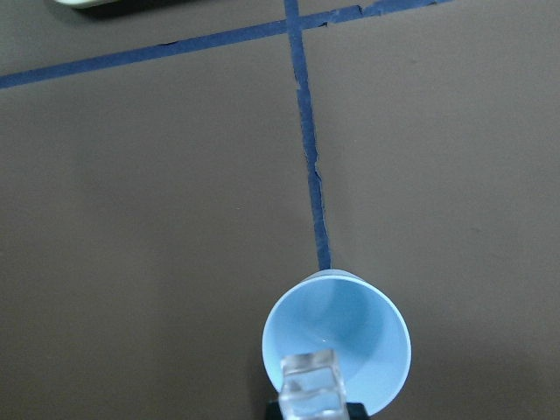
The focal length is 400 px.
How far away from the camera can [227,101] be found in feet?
0.98

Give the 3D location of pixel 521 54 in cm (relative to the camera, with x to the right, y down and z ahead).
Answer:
(16.3, -10.4, 27.3)

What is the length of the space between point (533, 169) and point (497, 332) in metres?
0.12

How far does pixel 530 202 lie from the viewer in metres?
0.28

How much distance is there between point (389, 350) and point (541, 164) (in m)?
0.16

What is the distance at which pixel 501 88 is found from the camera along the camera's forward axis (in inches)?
10.84

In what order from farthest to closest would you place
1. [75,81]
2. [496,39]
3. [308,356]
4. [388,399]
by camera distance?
[75,81] → [496,39] → [388,399] → [308,356]

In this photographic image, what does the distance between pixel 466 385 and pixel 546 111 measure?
196mm

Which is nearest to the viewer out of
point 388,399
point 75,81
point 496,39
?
point 388,399

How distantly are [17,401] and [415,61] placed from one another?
1.326 feet

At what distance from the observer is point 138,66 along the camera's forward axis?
12.09 inches

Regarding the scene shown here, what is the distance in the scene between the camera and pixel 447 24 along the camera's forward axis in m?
0.28

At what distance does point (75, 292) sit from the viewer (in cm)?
31.8

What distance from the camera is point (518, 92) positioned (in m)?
0.27

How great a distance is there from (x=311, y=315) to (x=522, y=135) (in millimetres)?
191

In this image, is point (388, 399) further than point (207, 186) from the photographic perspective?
No

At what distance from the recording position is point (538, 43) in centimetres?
27.2

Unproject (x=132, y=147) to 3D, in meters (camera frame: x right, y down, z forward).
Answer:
(-0.113, -0.047, 0.309)

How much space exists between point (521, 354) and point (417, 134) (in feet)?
0.55

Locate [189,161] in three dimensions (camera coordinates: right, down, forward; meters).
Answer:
(-0.069, -0.035, 0.304)

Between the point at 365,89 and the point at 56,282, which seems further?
the point at 56,282

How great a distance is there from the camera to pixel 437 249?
11.14 inches
